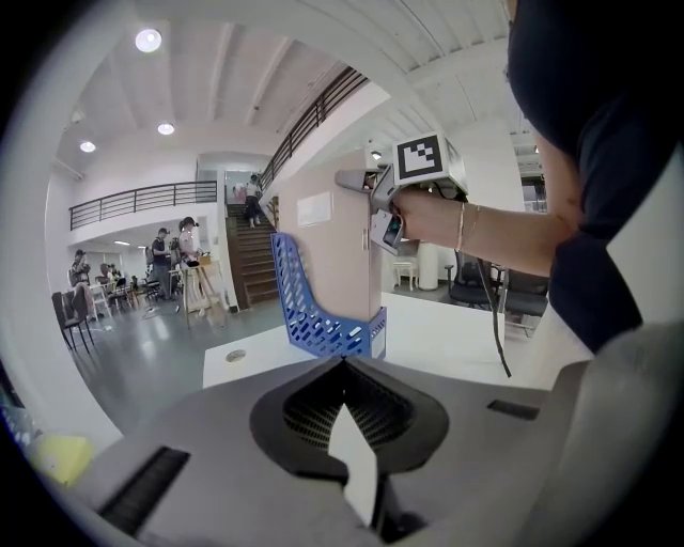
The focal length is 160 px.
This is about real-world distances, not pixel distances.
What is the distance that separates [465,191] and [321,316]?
1.102 ft

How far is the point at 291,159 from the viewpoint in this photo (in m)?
3.058

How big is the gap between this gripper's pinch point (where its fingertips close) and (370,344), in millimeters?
197

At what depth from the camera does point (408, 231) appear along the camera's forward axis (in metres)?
0.211

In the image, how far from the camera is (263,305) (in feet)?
7.590

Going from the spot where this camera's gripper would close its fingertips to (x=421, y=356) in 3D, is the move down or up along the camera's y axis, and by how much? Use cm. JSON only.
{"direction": "down", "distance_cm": 14.3}

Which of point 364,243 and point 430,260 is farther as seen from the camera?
point 430,260

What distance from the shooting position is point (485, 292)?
4.990ft

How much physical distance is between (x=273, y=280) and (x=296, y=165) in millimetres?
2407

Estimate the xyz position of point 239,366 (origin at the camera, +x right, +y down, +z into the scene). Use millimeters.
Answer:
(-270, 240, 345)

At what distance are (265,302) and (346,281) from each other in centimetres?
247.1

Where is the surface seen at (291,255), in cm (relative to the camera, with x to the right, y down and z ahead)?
(-12.1, -4.5, 36.0)

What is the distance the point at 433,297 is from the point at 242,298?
105.14 inches

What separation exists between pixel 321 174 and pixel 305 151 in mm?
3246

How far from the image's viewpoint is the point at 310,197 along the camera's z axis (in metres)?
0.307

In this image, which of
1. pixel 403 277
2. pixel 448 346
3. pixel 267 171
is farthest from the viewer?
pixel 267 171

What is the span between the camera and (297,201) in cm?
32.9

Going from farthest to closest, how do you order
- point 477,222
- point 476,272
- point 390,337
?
1. point 476,272
2. point 390,337
3. point 477,222

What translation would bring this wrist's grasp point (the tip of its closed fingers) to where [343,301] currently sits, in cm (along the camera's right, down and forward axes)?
(-0.8, -0.3, 19.3)

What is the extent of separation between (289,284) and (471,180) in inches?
113.65

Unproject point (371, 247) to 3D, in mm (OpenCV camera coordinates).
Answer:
(46, -46, 261)

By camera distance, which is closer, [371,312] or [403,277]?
[371,312]

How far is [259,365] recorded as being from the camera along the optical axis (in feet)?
1.164

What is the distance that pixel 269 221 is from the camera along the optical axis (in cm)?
468.2

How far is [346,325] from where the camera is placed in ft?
1.000

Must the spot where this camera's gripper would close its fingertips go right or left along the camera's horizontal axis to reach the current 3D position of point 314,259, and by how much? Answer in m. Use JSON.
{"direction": "left", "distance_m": 0.067}

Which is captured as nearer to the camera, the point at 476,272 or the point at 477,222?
the point at 477,222
